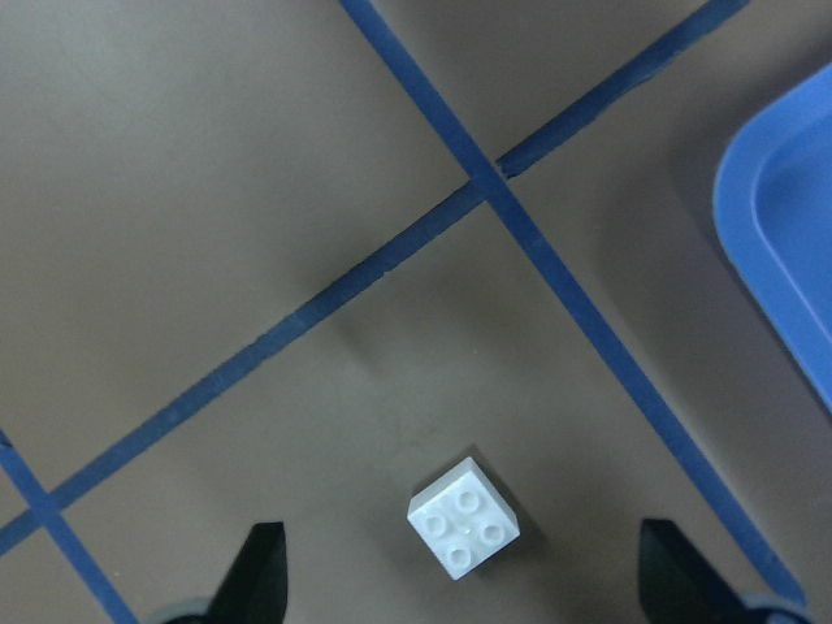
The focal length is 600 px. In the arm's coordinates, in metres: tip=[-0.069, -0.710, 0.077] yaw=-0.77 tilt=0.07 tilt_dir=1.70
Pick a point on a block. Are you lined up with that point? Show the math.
Block: at (464, 516)
Going straight down, the gripper lands at: (461, 445)
Error right in the picture ≈ 0.001 m
Error up in the picture ≈ -0.024 m
Picture right, in the arm's axes = (cos(yaw), sin(yaw)) = (cos(-0.77), sin(-0.77)) = (0.718, -0.696)
Picture up, in the arm's axes = (-sin(yaw), cos(yaw)) = (0.696, 0.718)
Move = error right × picture right + error up × picture up = 0.001 × (0.718, -0.696) + (-0.024) × (0.696, 0.718) = (-0.016, -0.018) m
Target = tip + move = (-0.069, -0.710) + (-0.016, -0.018) = (-0.085, -0.728) m
Distance to move = √((-0.016)² + (-0.018)²) = 0.024 m
Lined up (within 0.02 m)? 0.024 ≥ 0.02, so no
